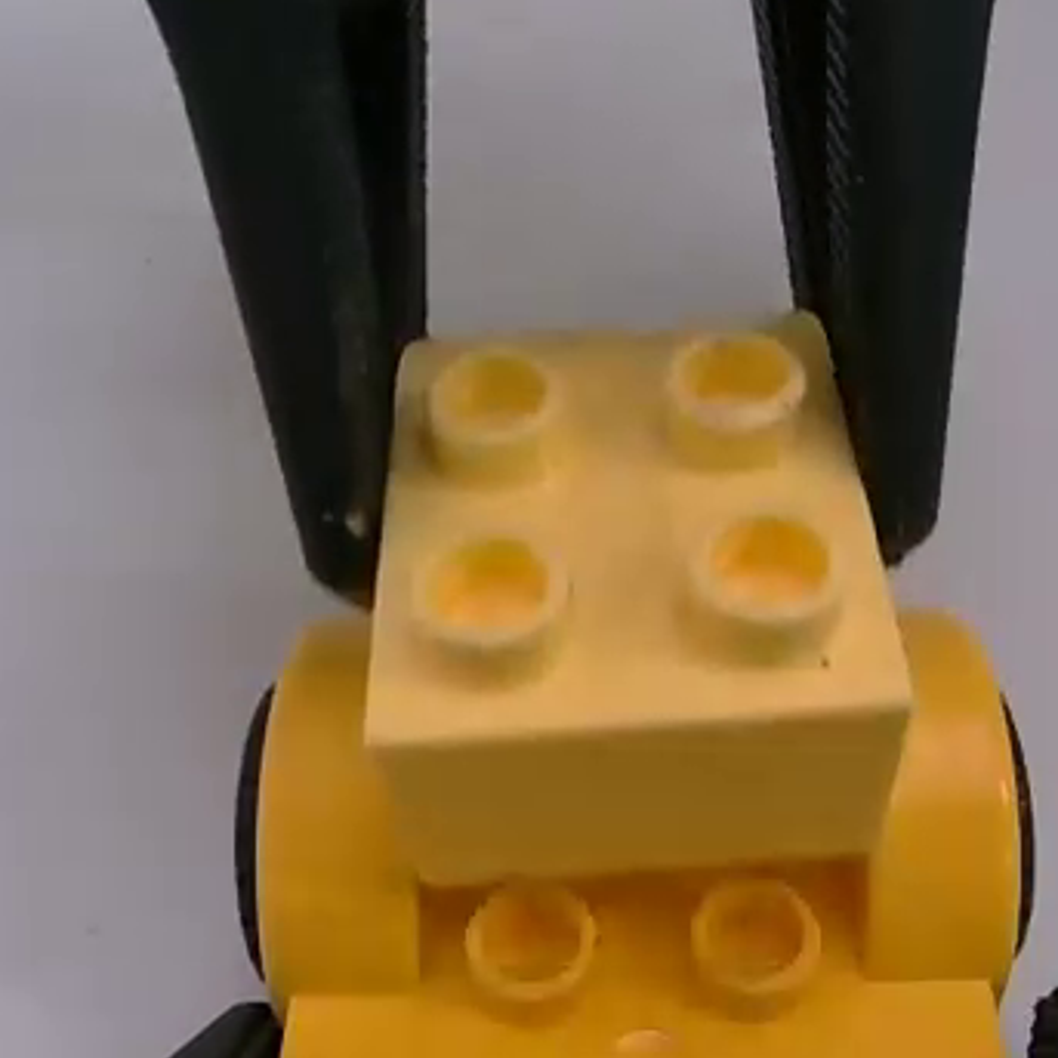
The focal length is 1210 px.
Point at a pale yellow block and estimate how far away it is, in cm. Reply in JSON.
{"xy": [636, 513], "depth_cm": 8.0}
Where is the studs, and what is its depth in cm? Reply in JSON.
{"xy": [535, 939], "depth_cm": 8.7}
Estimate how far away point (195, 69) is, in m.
0.072
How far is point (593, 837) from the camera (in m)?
0.081
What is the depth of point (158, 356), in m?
0.167
